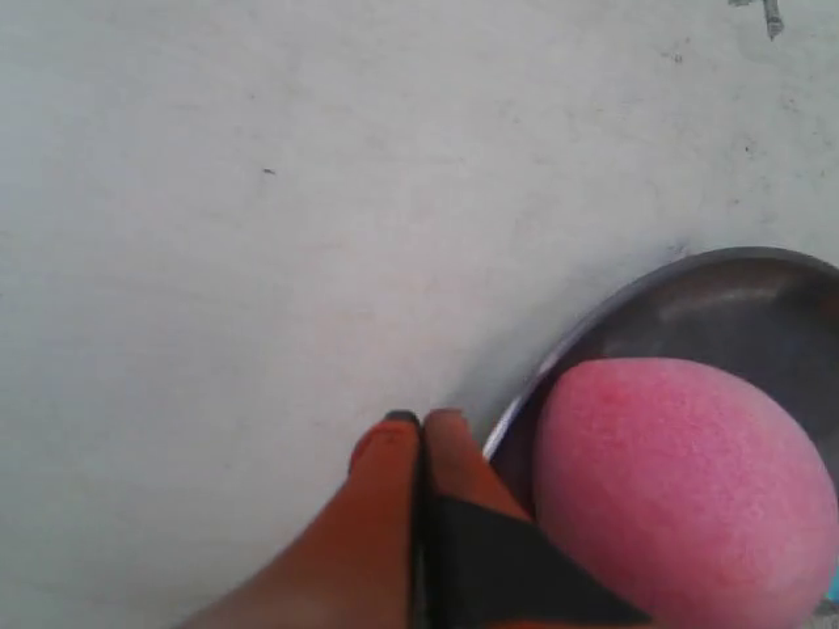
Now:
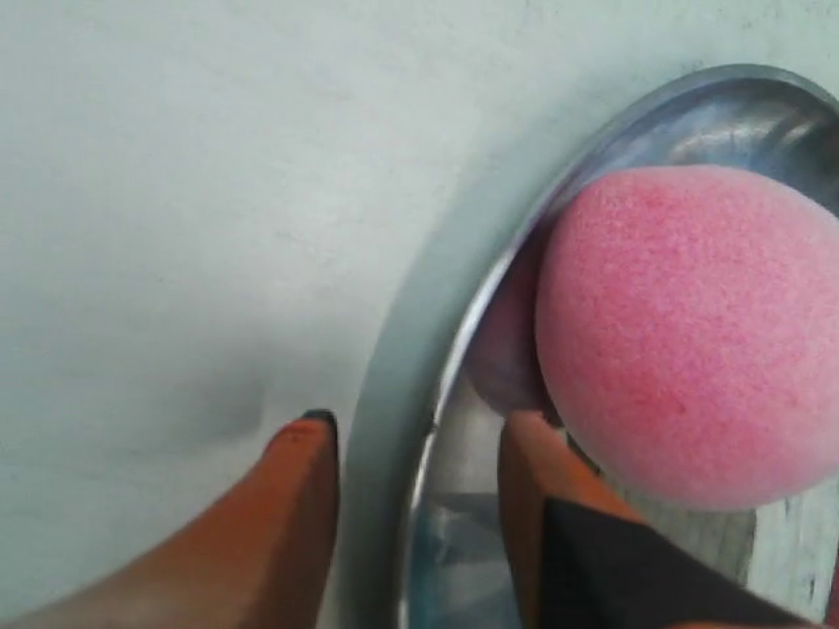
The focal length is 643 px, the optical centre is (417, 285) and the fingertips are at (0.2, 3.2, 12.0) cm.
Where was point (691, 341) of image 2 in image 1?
[633, 522]
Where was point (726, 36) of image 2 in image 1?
[712, 217]
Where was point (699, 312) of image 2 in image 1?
[640, 499]
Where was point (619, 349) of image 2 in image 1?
[581, 522]
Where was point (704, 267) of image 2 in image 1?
[645, 460]
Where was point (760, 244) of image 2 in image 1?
[691, 441]
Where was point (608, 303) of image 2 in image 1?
[573, 484]
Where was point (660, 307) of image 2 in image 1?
[610, 492]
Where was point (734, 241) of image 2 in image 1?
[670, 438]
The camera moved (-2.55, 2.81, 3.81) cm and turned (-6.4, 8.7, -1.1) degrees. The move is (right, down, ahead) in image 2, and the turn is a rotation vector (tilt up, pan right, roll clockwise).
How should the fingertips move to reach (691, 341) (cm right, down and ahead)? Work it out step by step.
In image 1: (633, 522)
Lens distortion: small
With the camera's turn undone = (633, 522) rotated by (6.4, -8.7, 1.1) degrees = (520, 439)
Parallax in x = 520 - 691 = -171 px
Pixels from centre = 520 - 417 = 103 px
Depth = (focal length × move right - pixels from centre × move ahead) / parallax = (643 × (-2.55) - 103 × 3.81) / (-171) = (-1639.65 - 392.43) / (-171) = -2032.08 / (-171) = 11.9 cm
Right of the camera = (x - centre x) × depth / focal length = (691 - 417) × 11.9 / 643 = 5.1 cm
Down from the camera = (y - centre y) × depth / focal length = (341 - 285) × 11.9 / 643 = 1.0 cm
Offset = (right, down, depth) - fingertips = (5.1, 1.0, 11.9) - (0.2, 3.2, 12.0) = (4.9, -2.2, -0.1) cm
If I closed now, would that point be between the fingertips? no
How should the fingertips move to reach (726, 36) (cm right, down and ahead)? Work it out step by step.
In image 1: (712, 217)
Lens distortion: small
With the camera's turn undone = (712, 217) rotated by (6.4, -8.7, 1.1) degrees = (606, 154)
Parallax in x = 606 - 726 = -120 px
Pixels from centre = 606 - 417 = 189 px
Depth = (focal length × move right - pixels from centre × move ahead) / parallax = (643 × (-2.55) - 189 × 3.81) / (-120) = (-1639.65 - 720.09) / (-120) = -2359.74 / (-120) = 19.7 cm
Right of the camera = (x - centre x) × depth / focal length = (726 - 417) × 19.7 / 643 = 9.5 cm
Down from the camera = (y - centre y) × depth / focal length = (36 - 285) × 19.7 / 643 = -7.6 cm
Offset = (right, down, depth) - fingertips = (9.5, -7.6, 19.7) - (0.2, 3.2, 12.0) = (9.3, -10.8, 7.7) cm
If I closed now, would that point be between the fingertips? no
